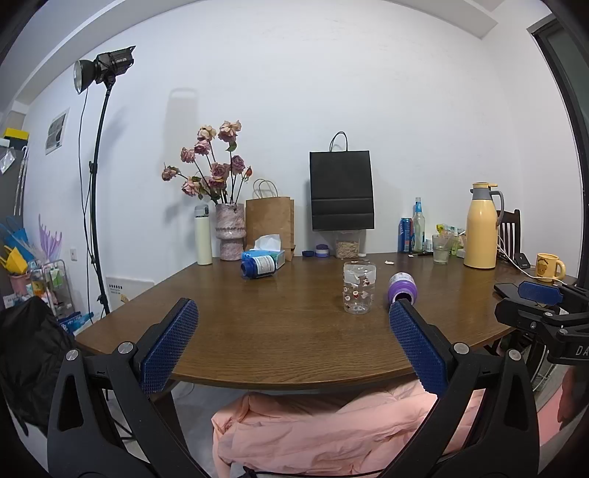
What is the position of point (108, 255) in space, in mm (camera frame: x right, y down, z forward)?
(-1109, 128, 1029)

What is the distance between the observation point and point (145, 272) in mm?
1039

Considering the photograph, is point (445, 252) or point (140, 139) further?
point (140, 139)

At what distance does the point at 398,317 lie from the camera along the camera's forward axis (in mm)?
98

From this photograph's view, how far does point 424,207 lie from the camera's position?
1001 mm

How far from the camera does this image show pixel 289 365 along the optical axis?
0.27 m

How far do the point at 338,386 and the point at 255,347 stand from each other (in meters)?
0.14

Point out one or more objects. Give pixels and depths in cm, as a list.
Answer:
- cup [359, 288]: 39.7 cm

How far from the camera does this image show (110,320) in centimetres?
32.8

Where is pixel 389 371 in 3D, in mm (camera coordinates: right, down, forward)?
(123, 176, 232)

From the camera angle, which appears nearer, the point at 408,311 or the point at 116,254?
the point at 408,311

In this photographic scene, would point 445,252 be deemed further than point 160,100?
No

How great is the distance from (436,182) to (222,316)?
3.735 ft

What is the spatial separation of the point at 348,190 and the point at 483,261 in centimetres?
59.8

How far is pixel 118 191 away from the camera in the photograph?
3.257ft

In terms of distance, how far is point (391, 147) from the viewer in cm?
97.3

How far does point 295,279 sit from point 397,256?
507mm

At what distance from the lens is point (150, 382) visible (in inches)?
2.20
